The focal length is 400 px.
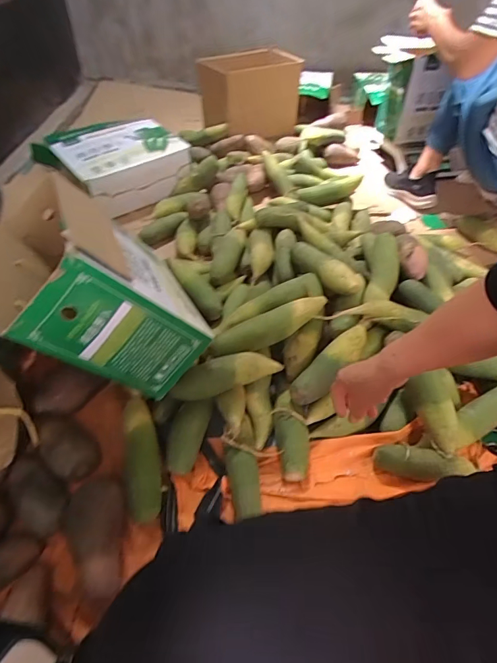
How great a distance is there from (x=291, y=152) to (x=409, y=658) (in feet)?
5.17

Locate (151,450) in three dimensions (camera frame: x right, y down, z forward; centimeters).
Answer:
(-16.2, 19.9, 66.7)

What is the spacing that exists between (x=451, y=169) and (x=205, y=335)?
1.35 m

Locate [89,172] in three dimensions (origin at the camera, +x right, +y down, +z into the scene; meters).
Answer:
(-0.461, -0.460, 1.155)

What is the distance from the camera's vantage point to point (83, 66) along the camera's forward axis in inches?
84.12

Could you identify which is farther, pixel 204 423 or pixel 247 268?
pixel 247 268

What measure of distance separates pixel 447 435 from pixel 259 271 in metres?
0.54

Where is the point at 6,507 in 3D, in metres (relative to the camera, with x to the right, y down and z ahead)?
(-0.376, 0.274, 0.619)

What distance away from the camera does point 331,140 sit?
1549 millimetres

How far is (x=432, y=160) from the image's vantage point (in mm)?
1203

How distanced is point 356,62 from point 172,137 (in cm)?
131.8

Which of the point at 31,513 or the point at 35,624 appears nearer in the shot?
the point at 35,624

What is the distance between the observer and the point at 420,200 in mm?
1324

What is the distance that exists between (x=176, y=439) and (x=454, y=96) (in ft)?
4.18

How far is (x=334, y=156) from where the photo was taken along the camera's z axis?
5.117 feet

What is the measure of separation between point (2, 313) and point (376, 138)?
161.7 centimetres

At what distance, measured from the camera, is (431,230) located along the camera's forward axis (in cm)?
125.3

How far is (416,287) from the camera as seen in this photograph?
2.808 feet

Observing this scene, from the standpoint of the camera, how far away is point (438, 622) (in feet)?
0.69

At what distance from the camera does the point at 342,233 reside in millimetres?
1079

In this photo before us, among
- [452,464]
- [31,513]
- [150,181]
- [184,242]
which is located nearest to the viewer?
[31,513]

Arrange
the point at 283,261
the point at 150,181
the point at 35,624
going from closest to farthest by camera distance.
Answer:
1. the point at 35,624
2. the point at 283,261
3. the point at 150,181

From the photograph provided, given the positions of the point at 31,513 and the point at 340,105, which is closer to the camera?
the point at 31,513
